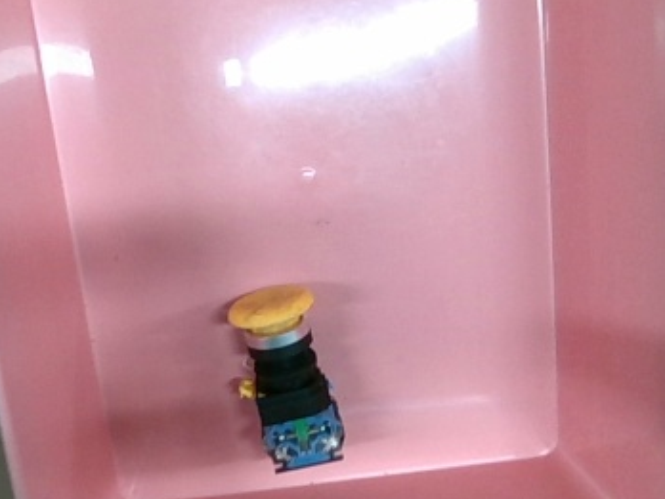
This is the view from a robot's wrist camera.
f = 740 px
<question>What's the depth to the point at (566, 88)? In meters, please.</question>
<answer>0.324 m</answer>
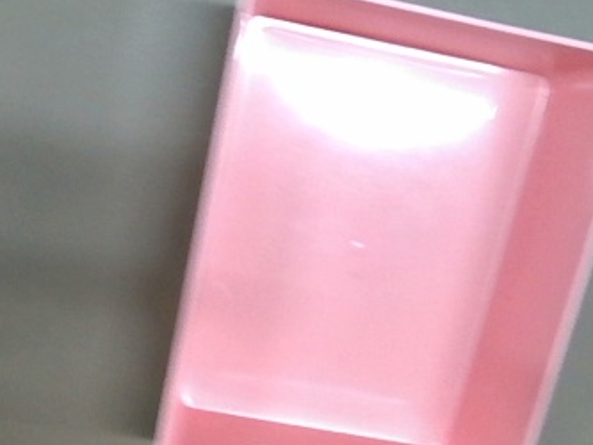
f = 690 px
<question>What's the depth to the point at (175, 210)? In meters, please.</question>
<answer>0.501 m</answer>
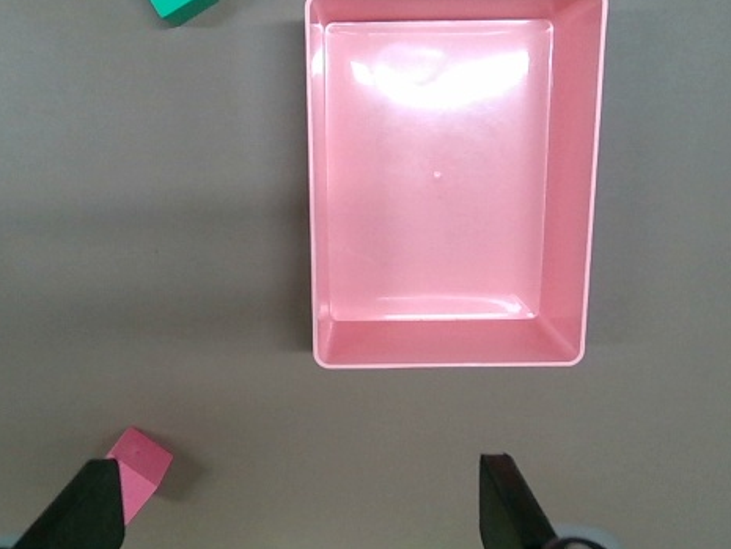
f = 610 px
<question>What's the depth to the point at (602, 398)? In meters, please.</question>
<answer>0.673 m</answer>
